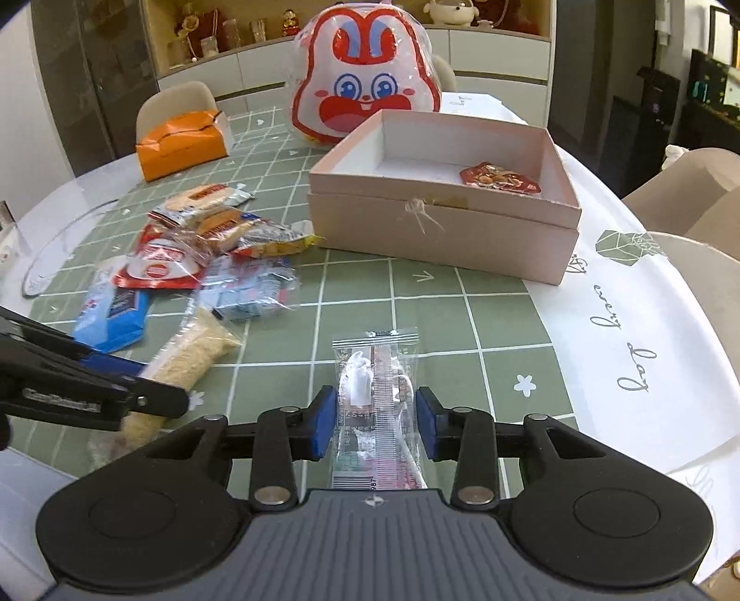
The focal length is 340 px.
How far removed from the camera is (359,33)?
33.4 cm

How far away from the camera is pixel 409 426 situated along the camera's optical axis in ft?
0.420

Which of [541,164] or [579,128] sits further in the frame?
[579,128]

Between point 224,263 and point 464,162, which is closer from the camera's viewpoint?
point 224,263

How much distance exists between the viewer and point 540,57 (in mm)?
982

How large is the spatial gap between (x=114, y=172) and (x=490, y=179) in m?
0.821

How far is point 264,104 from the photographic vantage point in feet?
3.917

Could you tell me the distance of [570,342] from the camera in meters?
0.198

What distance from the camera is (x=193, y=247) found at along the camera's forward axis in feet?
0.905

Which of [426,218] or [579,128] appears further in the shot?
[579,128]

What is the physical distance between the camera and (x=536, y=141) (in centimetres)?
32.5

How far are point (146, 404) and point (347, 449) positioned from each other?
0.348 ft

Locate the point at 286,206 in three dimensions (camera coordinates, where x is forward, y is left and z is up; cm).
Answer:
(34.0, 9.1, 11.0)

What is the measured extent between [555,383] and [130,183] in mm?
718

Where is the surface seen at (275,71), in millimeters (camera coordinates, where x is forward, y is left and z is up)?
(1108, 396, 973)

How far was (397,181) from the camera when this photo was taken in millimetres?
221

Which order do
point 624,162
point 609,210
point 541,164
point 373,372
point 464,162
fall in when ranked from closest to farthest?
point 373,372
point 609,210
point 541,164
point 464,162
point 624,162

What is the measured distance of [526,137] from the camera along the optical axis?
32.6 centimetres

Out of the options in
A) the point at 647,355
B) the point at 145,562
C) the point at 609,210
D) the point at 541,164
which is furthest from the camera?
the point at 541,164

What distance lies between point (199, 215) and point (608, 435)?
1.284ft

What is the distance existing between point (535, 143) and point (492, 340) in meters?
0.267

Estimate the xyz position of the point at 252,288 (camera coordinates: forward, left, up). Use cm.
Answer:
(23.5, 8.6, 1.7)

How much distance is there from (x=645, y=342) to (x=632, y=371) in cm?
3.4
